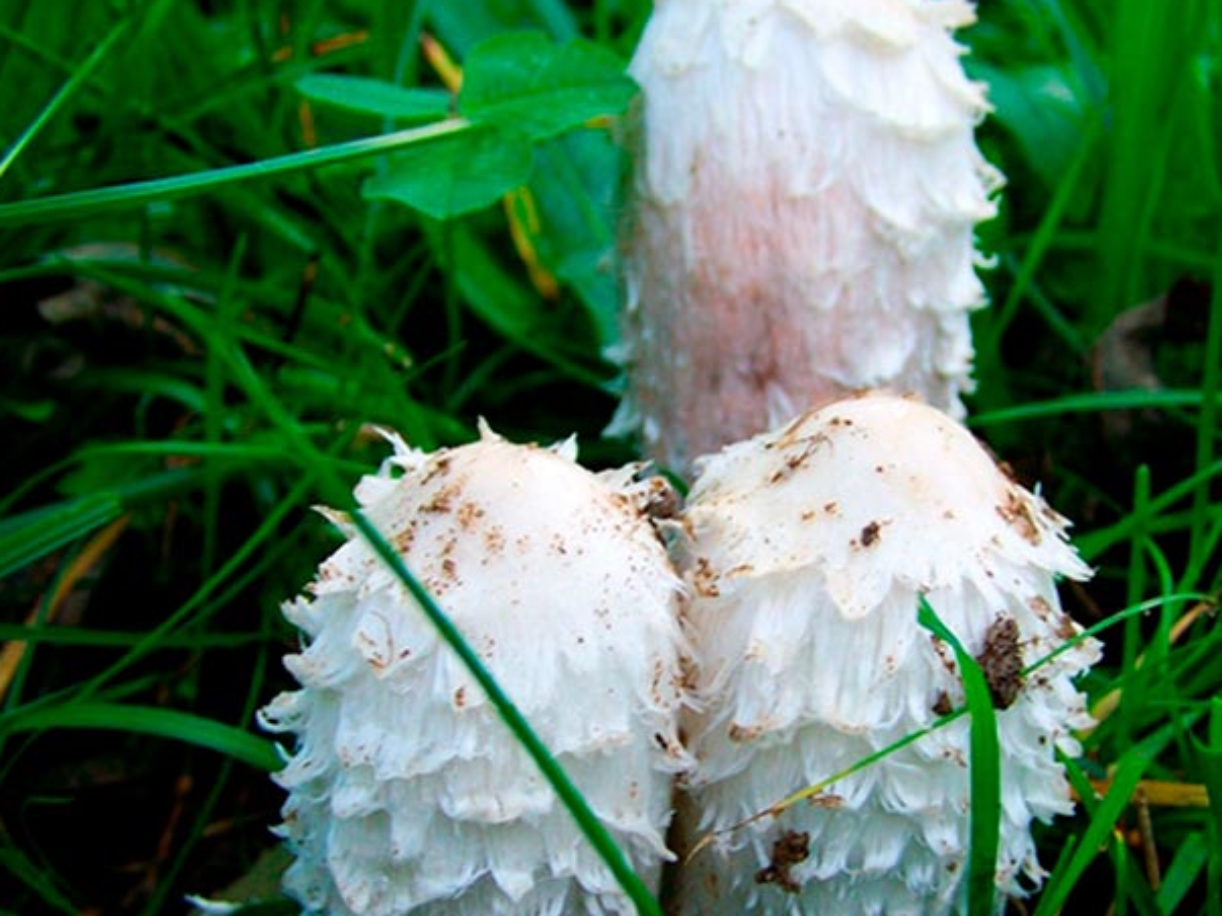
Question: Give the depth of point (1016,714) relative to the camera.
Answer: 29.5 centimeters

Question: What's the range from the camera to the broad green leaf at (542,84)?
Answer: 36.2 centimeters

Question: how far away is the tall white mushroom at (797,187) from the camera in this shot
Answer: 35.2 centimeters

